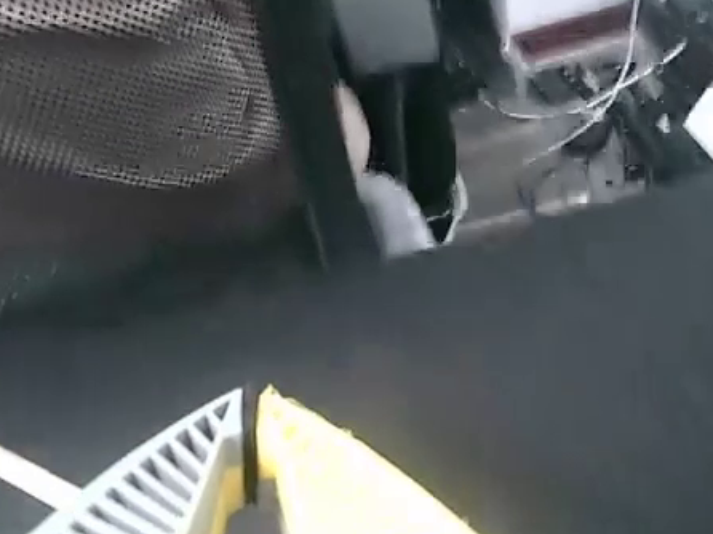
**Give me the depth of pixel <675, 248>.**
20.1 cm.

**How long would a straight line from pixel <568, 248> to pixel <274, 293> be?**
8.3 cm.

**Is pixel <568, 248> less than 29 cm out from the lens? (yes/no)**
Yes.

